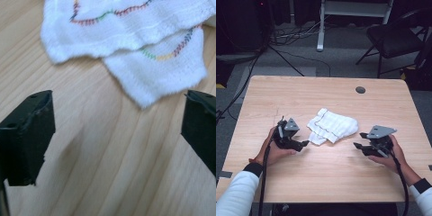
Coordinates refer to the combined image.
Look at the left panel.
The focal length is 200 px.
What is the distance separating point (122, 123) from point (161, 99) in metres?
0.032

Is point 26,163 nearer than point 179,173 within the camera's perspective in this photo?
Yes

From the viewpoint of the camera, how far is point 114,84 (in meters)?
0.136

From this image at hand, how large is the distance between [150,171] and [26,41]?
132 mm

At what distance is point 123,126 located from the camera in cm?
12.2

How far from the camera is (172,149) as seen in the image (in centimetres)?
11.6

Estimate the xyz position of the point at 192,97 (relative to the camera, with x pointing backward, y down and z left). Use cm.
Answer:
(-9.2, -0.5, -4.0)

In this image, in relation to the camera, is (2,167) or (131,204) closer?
(2,167)

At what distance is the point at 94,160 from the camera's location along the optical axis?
112 mm

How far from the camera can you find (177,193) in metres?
0.105

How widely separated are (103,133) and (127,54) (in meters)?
0.064

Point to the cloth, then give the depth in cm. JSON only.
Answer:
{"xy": [140, 40], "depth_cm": 14.4}

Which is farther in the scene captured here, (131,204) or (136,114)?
(136,114)

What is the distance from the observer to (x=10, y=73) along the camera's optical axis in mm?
139

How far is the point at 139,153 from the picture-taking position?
0.375 feet

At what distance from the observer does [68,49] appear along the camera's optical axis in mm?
148

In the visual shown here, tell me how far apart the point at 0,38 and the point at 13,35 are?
0.035ft

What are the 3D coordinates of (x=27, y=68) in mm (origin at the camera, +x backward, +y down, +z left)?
(-141, -29, 58)
